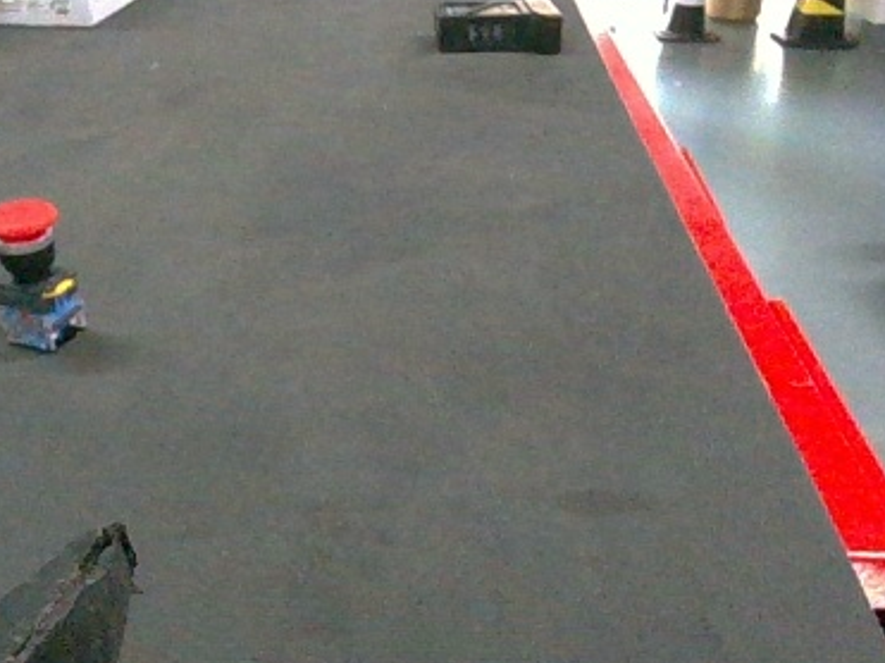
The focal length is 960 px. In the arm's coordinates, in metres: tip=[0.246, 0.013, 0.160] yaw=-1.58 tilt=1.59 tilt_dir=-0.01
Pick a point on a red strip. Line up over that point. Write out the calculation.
Red strip: pixel (867, 509)
Spot straight below the gripper: below the image
Gap right in the image ≈ 0.193 m
Gap up in the image ≈ 0.272 m
Image right, in the arm's axes = (cos(yaw), sin(yaw)) = (cos(-1.58), sin(-1.58)) = (-0.009, -1.000)
Image up, in the arm's axes = (-sin(yaw), cos(yaw)) = (1.000, -0.009)
Move = gap right * image right + gap up * image up = 0.193 * (-0.009, -1.000) + 0.272 * (1.000, -0.009) = (0.270, -0.195) m
New position = tip + move = (0.246, 0.013) + (0.270, -0.195) = (0.516, -0.182) m
Distance to move = sqrt(0.270^2 + (-0.195)^2) = 0.333 m
Lined up to begin with (within 0.02 m)? 0.333 >= 0.02, so no
